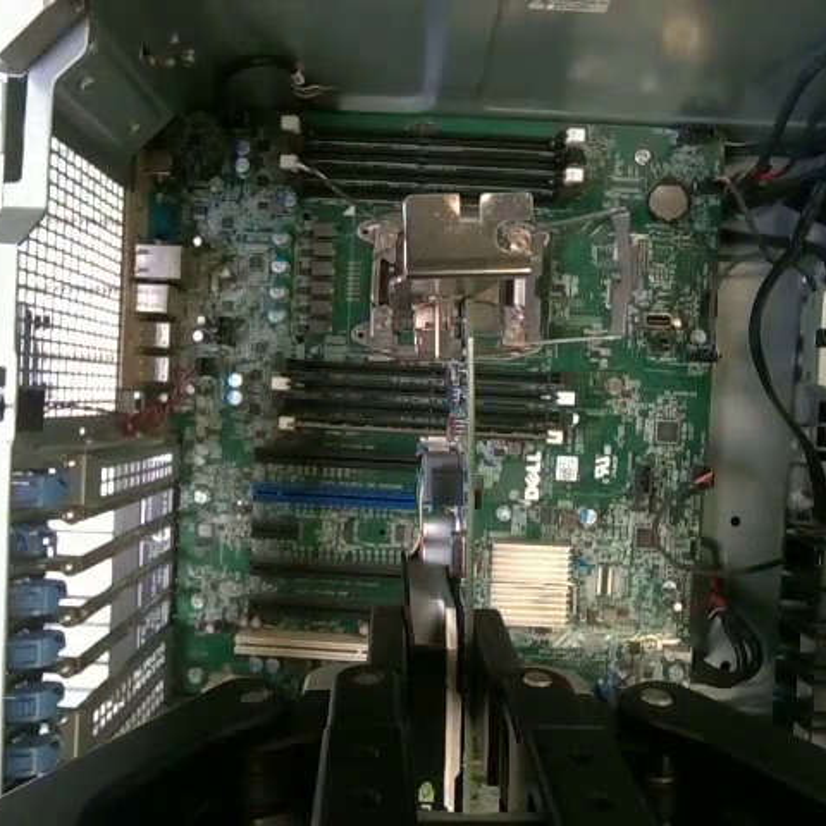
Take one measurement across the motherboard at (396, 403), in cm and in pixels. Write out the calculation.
True size ≈ 28.7 cm
Edge pixels: (170, 401), (707, 408)
Size in pixels = √((707 − 170)² + (408 − 401)²) = 537 px
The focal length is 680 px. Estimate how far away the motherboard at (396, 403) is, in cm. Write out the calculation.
Depth = focal length × true size / size in pixels = 680 × 28.7 / 537 = 36.3 cm
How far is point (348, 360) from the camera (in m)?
0.364
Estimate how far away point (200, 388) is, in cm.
36.8
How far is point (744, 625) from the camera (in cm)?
36.0
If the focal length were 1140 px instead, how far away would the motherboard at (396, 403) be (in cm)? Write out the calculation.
Depth = focal length × true size / size in pixels = 1140 × 28.7 / 537 = 60.9 cm
